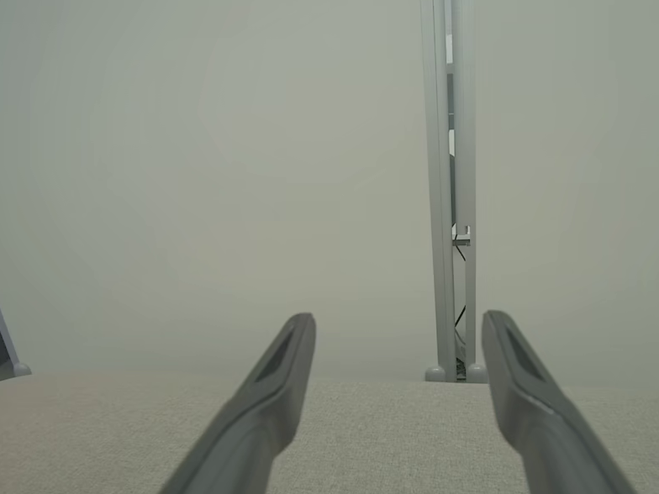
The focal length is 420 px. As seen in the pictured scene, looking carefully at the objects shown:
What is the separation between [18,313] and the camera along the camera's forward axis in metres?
0.992

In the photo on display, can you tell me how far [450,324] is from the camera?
71.4 cm

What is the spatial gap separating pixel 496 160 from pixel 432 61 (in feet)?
0.591

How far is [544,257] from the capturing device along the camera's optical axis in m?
0.641

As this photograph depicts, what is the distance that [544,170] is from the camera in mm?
619

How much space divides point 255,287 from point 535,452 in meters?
0.762

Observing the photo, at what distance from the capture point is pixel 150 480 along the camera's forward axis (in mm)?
342

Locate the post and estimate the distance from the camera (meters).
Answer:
[440, 164], 0.670 meters

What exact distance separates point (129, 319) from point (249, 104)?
50.3cm

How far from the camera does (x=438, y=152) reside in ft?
2.189

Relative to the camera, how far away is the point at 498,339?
0.291 ft

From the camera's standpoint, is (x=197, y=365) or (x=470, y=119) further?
(x=197, y=365)

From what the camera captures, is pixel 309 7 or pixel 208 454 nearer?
pixel 208 454

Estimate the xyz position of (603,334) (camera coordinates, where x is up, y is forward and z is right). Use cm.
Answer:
(-14.5, 62.7, 46.0)

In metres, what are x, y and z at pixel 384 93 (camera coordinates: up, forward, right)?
(0.242, 0.674, 0.088)

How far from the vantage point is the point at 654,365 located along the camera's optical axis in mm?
606

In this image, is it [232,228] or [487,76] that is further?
[232,228]

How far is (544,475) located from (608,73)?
2.263ft
